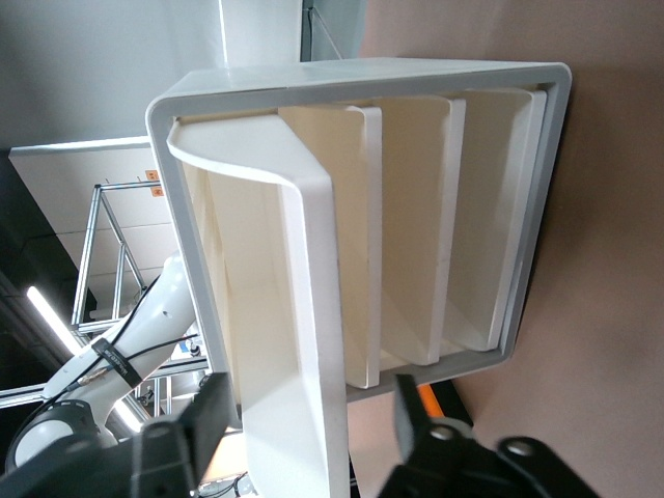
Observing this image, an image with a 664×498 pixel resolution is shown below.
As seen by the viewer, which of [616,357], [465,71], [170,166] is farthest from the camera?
[616,357]

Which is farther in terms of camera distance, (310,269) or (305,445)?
(305,445)

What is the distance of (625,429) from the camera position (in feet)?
0.970

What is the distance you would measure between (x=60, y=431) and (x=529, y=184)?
63.3 cm

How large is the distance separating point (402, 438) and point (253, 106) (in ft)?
0.655

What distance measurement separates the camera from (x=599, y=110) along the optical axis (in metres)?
0.281

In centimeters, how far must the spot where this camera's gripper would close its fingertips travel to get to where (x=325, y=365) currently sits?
4.0

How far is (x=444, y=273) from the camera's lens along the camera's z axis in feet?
1.154

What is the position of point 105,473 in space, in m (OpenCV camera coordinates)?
(-0.059, 0.056, 0.102)

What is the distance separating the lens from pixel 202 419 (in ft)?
0.412

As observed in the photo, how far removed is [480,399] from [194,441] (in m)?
0.444

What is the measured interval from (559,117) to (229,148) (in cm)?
25.2

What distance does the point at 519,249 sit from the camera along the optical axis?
35.6 cm

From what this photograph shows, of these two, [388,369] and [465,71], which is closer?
[465,71]

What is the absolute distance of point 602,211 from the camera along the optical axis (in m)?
0.289

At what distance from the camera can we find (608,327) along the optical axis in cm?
29.8

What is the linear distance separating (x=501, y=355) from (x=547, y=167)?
195 millimetres

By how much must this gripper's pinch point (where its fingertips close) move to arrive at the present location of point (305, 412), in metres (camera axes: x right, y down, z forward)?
(-0.016, 0.077, 0.187)

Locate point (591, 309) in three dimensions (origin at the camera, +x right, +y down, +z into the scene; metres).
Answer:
(0.200, 0.044, 0.310)

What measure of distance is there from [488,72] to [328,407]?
23.8 cm

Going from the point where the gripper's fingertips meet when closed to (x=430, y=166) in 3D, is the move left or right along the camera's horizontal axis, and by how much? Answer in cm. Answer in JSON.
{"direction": "right", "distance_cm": 8.4}

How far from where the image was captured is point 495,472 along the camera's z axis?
103mm

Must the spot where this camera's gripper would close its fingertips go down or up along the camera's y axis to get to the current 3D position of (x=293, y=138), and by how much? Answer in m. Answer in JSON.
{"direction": "up", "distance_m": 0.123}

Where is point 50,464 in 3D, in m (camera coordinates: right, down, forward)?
(-0.069, 0.051, 0.097)

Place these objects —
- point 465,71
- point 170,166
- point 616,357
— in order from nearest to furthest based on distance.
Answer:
point 170,166 < point 465,71 < point 616,357

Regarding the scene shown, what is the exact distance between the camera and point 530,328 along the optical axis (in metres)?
0.382

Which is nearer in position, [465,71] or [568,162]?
[465,71]
